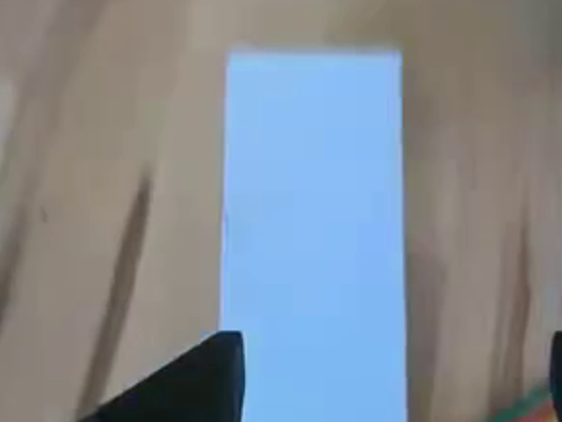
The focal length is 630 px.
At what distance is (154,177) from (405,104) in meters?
0.075

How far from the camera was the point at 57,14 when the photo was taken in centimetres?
19.6

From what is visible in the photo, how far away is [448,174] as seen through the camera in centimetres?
18.0

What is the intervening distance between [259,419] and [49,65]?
4.63 inches

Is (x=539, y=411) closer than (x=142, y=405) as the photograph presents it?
No

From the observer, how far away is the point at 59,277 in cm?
17.7

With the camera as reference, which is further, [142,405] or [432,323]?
[432,323]

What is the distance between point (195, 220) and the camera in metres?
0.180

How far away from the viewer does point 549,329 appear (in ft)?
0.553

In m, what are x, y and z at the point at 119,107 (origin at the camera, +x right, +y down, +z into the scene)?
(-0.045, -0.029, 0.189)

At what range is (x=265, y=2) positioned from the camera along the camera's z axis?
0.195m

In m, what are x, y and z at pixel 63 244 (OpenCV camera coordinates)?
(-0.059, 0.009, 0.179)

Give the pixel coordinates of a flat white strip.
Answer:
[312,300]

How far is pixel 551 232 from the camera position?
175 millimetres

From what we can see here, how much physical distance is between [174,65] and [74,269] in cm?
6.5

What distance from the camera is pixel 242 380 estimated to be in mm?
96

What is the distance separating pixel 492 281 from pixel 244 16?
10.7 cm
